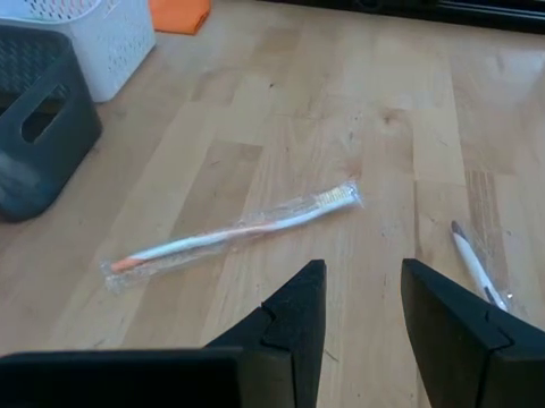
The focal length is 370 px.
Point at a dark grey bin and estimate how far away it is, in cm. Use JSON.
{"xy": [53, 118], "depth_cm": 28.4}
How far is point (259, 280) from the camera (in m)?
0.260
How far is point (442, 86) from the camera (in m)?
0.415
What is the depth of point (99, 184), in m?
0.302
